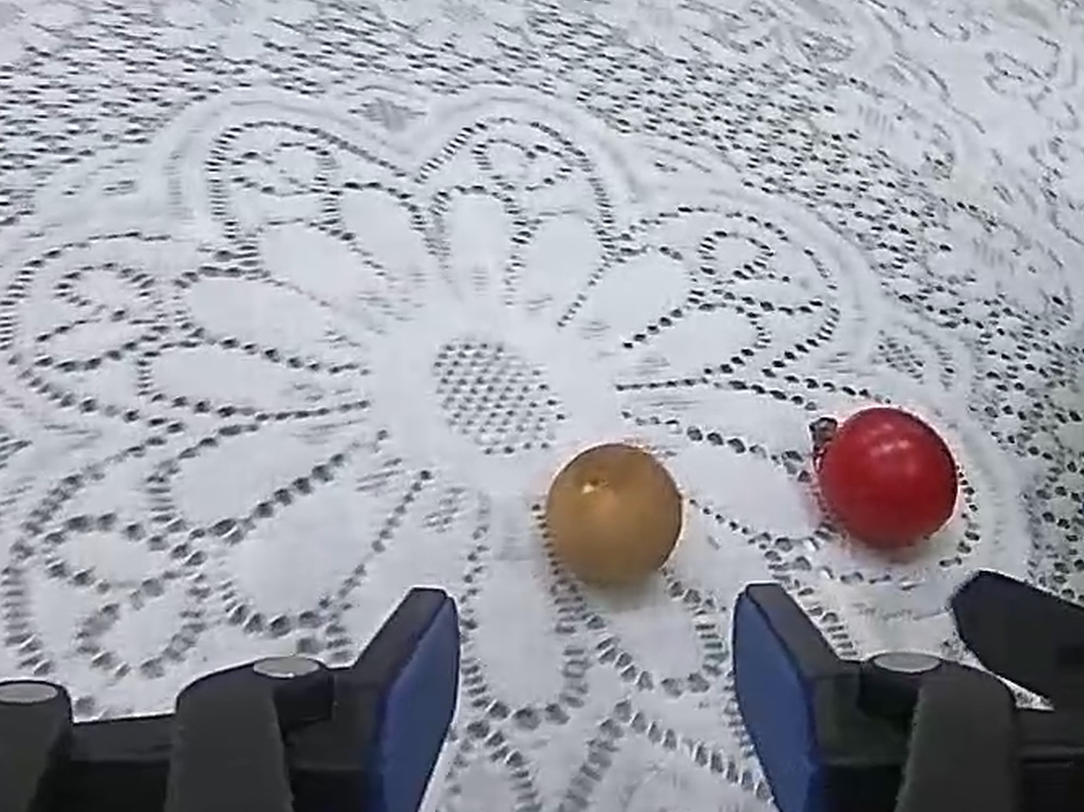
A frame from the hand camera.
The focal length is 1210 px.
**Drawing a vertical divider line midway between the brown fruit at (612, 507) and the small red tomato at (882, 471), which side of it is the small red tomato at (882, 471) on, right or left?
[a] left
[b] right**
[b] right

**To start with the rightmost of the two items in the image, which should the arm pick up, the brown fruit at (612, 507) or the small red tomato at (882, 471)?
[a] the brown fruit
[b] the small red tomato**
[b] the small red tomato

